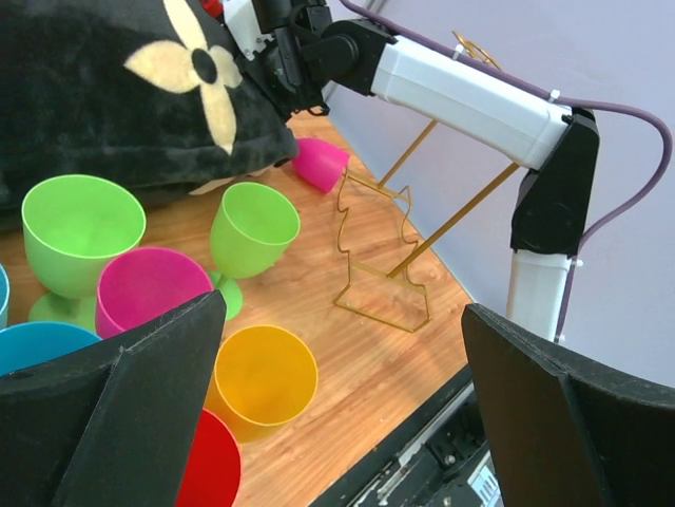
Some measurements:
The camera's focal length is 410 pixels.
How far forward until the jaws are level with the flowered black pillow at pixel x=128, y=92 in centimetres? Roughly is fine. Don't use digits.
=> twenty-seven centimetres
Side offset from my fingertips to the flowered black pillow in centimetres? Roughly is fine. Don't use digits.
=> twenty centimetres to the left
